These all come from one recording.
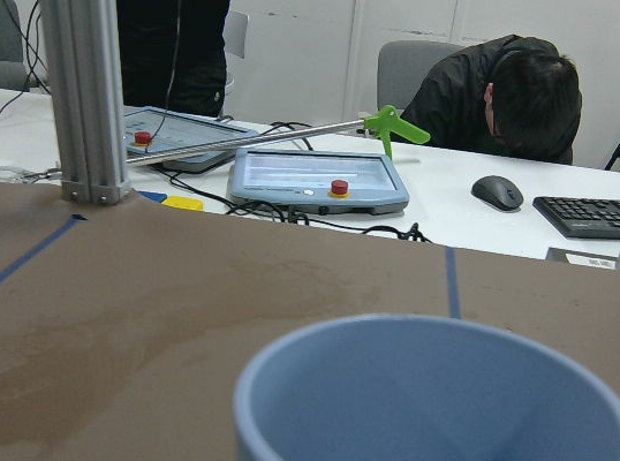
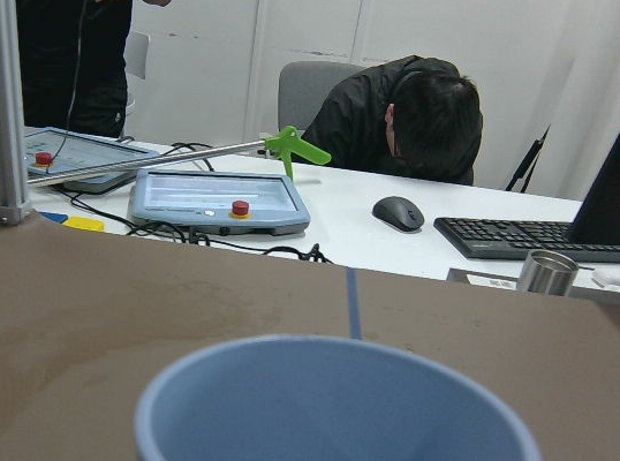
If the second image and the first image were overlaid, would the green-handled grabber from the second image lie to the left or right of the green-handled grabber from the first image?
left
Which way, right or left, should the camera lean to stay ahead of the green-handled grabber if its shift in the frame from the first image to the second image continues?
left
